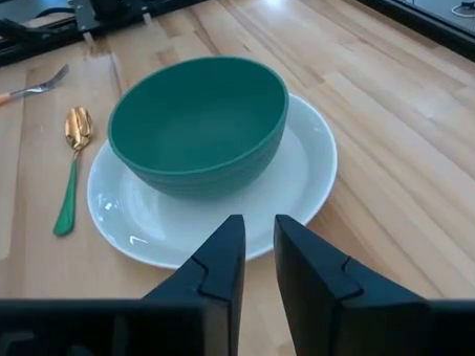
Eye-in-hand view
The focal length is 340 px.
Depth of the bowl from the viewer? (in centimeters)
34.8 cm.
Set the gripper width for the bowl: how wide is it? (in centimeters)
14.2 cm.
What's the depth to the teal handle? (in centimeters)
32.4 cm.
